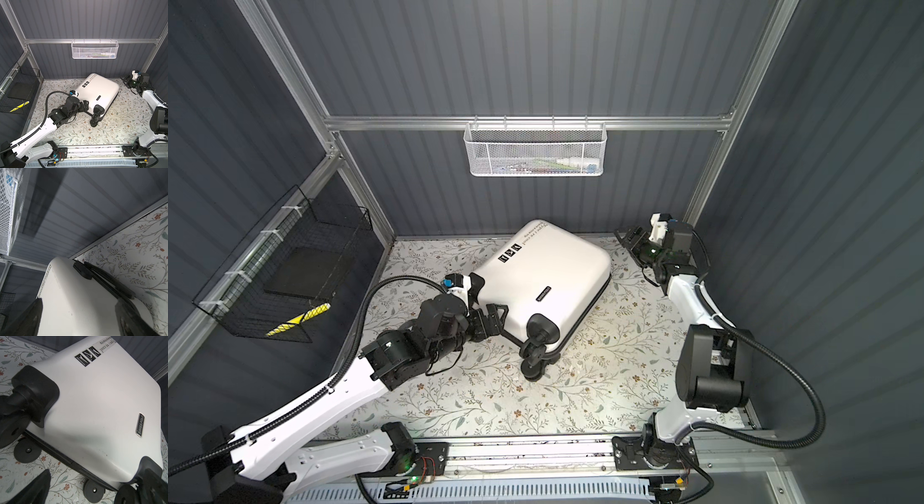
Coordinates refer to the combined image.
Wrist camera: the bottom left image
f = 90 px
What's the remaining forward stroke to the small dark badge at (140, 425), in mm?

Roughly 111 millimeters ahead of the tips.

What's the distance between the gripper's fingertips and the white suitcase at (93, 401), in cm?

About 10.8 centimeters straight-line.

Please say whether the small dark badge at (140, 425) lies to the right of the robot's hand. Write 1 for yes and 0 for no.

1

